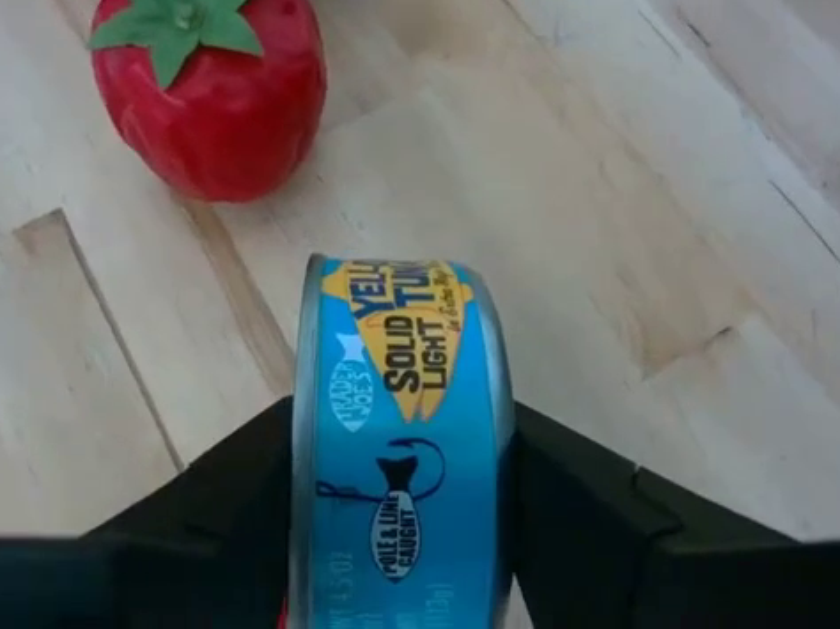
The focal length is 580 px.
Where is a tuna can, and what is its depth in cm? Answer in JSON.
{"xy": [403, 433], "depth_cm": 8.5}
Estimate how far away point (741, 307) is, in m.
0.177
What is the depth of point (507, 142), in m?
0.195
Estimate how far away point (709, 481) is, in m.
0.162
